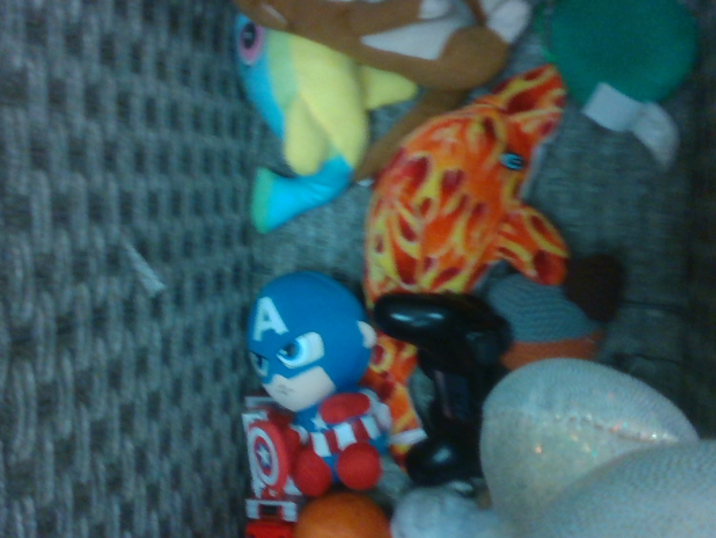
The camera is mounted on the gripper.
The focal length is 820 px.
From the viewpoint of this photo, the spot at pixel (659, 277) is 0.544 meters away.
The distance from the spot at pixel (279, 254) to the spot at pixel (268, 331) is 0.078 meters.
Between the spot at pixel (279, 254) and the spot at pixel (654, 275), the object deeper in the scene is the spot at pixel (279, 254).
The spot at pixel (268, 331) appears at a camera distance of 0.579 meters.
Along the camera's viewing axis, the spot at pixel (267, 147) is 0.625 meters out.
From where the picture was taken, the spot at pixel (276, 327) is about 0.576 meters away.
